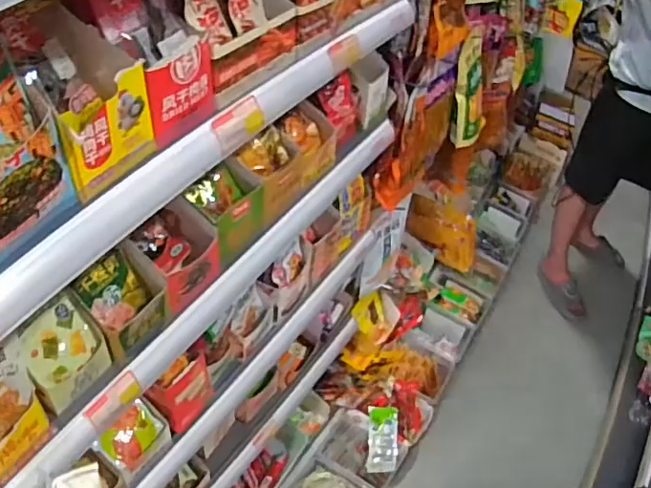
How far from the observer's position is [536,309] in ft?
6.258

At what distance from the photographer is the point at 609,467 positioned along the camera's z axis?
145.2 cm

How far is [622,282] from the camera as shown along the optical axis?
6.852ft

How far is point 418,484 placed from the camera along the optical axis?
144.1 centimetres

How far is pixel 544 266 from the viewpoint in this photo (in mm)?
2021
